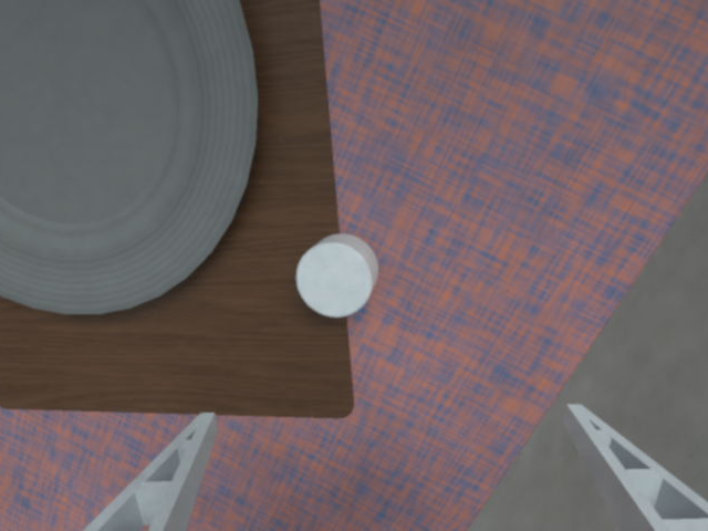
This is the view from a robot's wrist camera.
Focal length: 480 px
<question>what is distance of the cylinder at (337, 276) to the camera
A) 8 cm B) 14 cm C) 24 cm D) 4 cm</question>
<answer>C</answer>
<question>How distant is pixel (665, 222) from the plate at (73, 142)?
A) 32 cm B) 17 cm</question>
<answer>A</answer>
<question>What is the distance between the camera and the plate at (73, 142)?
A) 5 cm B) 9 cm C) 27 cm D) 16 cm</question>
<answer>C</answer>
